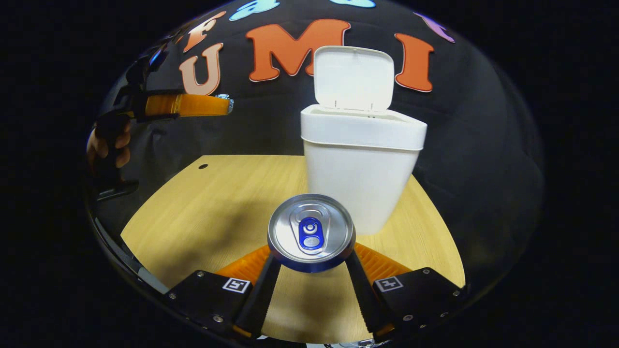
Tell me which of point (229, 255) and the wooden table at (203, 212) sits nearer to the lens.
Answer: point (229, 255)
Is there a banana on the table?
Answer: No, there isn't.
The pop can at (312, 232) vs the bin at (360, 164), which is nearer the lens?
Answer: the pop can
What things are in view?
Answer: A can held in a gripper, a white bin with its lid up, a wooden table, colorful letters on a dark backdrop, and a hand holding another gripper.
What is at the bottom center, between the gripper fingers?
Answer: A drink can
